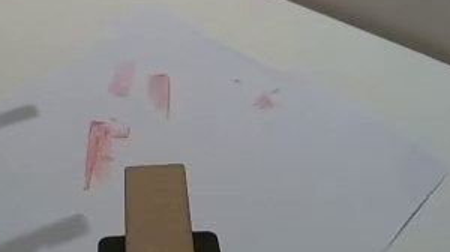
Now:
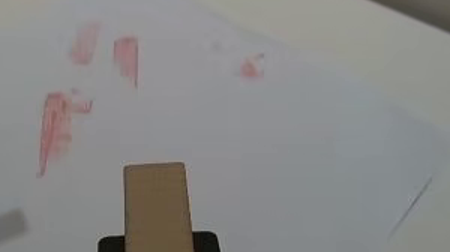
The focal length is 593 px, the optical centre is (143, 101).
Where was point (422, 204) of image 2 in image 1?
[415, 217]
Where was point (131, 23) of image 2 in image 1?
[163, 61]
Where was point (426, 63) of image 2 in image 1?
[423, 96]
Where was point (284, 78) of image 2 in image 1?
[296, 109]
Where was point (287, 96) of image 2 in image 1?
[299, 124]
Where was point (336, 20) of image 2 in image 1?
[344, 58]
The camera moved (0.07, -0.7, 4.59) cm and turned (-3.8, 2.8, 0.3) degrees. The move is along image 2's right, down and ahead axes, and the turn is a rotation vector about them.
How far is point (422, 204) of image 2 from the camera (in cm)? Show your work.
Same point in image 1: (415, 217)
Lens distortion: small
With the camera's turn undone = (415, 217) rotated by (3.8, -2.8, -0.3) degrees = (379, 173)
Parallax in x = 379 - 422 = -43 px
Pixels from centre = 379 - 143 = 236 px
Depth = (focal length * move right - pixels from centre * move ahead) / parallax = (593 * 0.07 - 236 * 4.59) / (-43) = (41.51 - 1083.24) / (-43) = -1041.73 / (-43) = 24.2 cm
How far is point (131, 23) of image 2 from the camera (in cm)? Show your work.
Same point in image 1: (163, 61)
Lens distortion: small
With the camera's turn undone = (163, 61) rotated by (3.8, -2.8, -0.3) degrees = (134, 21)
Parallax in x = 134 - 131 = 3 px, too small to triangulate
Depth by eye: about 31.6 cm
